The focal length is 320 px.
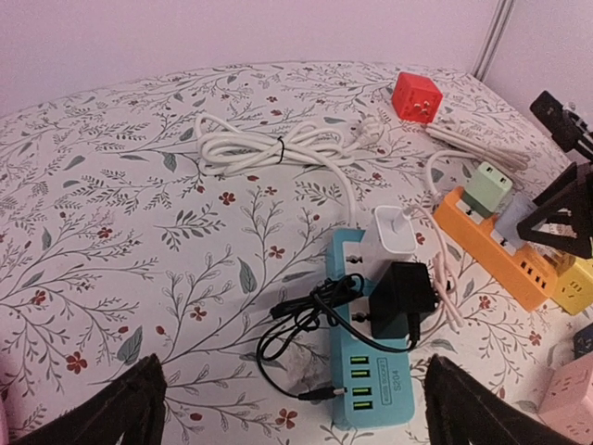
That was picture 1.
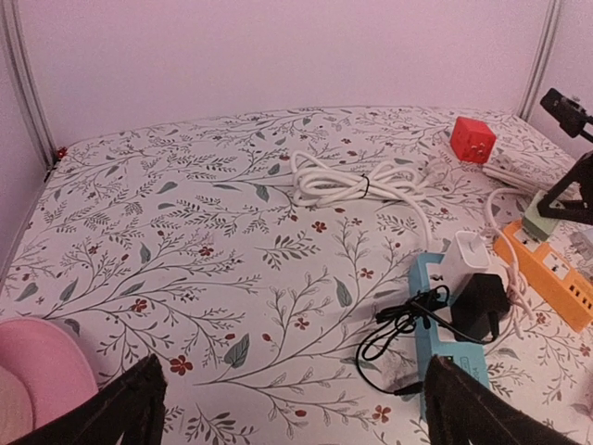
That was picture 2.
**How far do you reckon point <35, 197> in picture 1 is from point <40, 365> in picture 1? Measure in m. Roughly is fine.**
0.20

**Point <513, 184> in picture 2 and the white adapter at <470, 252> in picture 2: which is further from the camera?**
point <513, 184> in picture 2

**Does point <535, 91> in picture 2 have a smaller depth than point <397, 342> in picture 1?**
no

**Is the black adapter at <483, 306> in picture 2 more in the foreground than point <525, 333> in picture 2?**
yes

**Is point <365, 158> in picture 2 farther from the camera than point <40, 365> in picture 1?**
yes

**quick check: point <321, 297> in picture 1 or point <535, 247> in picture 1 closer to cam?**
point <321, 297> in picture 1

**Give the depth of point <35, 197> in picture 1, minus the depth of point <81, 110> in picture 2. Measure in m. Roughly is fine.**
-0.19

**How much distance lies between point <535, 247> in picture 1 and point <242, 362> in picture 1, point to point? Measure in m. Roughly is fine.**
0.34

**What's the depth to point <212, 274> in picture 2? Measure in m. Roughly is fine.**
0.30

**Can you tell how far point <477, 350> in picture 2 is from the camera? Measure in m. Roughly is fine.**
0.21

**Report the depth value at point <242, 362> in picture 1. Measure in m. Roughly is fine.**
0.21

